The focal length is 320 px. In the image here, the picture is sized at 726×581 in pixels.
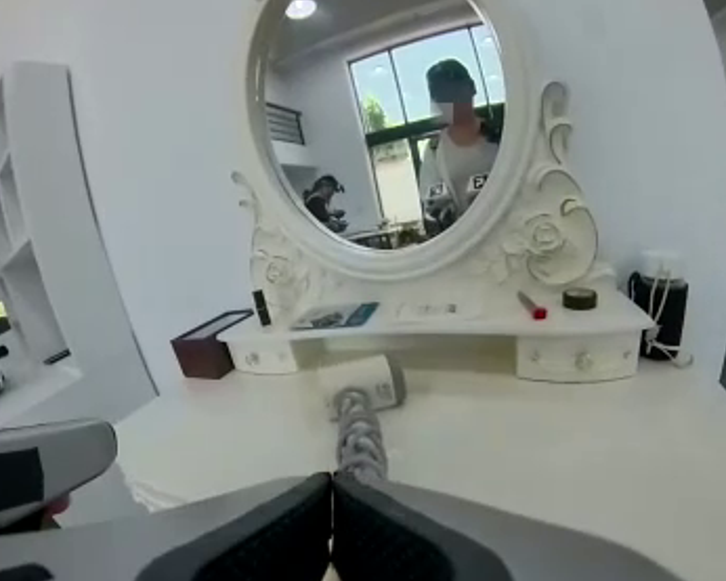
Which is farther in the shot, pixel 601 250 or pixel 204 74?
pixel 204 74

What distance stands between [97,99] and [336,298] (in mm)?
1045

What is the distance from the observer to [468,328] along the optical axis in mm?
431

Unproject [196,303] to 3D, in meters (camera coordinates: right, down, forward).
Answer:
(-0.475, 0.030, 0.833)

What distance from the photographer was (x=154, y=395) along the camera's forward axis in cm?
106.5

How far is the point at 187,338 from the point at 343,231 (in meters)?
0.400

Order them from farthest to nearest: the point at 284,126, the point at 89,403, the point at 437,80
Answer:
the point at 89,403
the point at 284,126
the point at 437,80

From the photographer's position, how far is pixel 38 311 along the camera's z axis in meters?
1.101

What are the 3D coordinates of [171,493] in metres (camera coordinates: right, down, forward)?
(-0.242, 0.256, 0.312)

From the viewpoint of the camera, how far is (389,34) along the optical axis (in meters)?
0.479

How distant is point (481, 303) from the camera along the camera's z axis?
1.634 ft

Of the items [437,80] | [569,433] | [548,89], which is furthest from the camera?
[437,80]

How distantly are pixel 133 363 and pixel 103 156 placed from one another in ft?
2.479

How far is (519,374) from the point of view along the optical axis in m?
0.427

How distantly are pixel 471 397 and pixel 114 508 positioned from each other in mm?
1293

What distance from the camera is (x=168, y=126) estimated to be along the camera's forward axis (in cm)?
68.7

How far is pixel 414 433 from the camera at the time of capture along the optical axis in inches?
14.42

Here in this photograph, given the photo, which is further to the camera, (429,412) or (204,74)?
(204,74)

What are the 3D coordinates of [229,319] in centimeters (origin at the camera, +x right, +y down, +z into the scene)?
(-32.1, 6.8, 72.2)

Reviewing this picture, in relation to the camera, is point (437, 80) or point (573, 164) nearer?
point (573, 164)

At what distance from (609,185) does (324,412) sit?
551 millimetres

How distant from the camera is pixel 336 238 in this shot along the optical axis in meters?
0.611

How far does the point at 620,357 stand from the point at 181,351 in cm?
79.5
